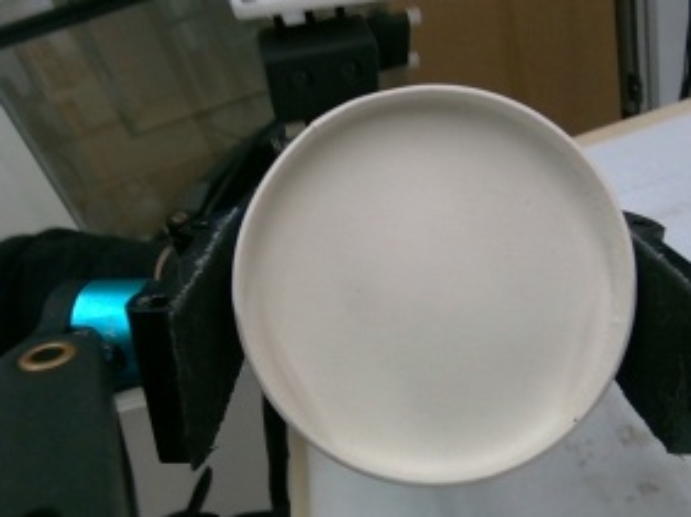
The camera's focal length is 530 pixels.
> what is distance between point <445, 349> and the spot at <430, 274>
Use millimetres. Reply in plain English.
~13 millimeters
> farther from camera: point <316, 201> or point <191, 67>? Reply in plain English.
Point <191, 67> is farther.
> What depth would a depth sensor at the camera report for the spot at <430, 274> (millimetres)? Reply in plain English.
It's 87 millimeters away.
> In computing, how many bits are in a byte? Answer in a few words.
Eight bits
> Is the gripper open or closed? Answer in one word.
Open
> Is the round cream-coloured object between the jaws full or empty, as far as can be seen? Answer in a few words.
It looks empty
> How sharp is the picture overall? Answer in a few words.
Slightly soft and grainy
